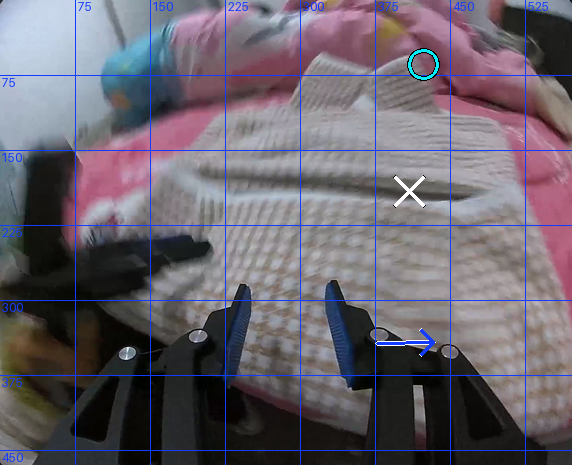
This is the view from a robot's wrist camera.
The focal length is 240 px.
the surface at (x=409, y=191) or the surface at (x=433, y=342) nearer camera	surface at (x=433, y=342)
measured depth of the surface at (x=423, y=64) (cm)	36
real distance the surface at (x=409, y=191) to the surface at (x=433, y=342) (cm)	12
